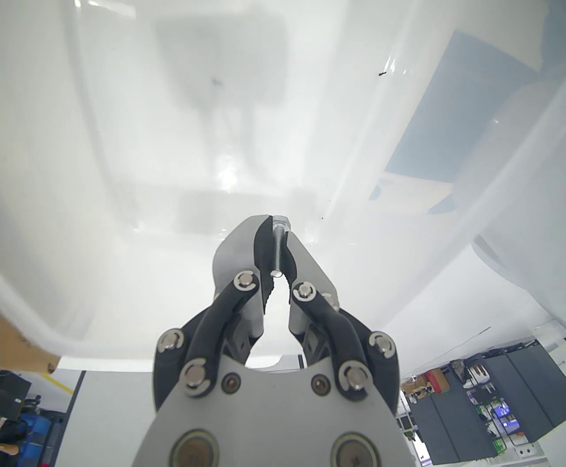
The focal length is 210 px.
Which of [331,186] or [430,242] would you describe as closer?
[331,186]

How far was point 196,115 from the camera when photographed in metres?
0.128

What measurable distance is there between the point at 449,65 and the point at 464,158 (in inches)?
3.15

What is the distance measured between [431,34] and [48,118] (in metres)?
0.234

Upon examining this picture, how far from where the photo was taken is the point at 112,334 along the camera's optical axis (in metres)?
0.287

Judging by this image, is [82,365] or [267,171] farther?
[82,365]

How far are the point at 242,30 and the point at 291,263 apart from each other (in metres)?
0.125

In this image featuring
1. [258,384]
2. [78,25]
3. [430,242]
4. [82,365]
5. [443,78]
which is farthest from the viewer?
[82,365]

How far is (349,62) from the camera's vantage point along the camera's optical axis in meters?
0.119

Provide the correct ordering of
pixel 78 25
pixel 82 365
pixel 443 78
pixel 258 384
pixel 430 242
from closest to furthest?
pixel 258 384 < pixel 78 25 < pixel 443 78 < pixel 430 242 < pixel 82 365

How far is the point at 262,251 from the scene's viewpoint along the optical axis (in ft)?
0.381

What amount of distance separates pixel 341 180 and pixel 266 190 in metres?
0.061

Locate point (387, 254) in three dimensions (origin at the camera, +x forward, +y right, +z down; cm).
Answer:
(24.3, 13.0, 2.1)

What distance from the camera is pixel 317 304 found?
3.31 inches

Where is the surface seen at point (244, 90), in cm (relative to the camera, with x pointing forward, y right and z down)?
(12.3, -1.9, -8.6)

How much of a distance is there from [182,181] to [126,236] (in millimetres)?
78

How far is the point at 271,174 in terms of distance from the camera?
160 millimetres

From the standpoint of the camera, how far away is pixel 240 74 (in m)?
0.117

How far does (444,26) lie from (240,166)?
0.150 m

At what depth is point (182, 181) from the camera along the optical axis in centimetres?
15.5

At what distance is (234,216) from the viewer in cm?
18.1

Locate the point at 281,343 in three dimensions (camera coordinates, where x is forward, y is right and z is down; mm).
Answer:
(377, 10, 194)

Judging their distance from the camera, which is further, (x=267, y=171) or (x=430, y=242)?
(x=430, y=242)
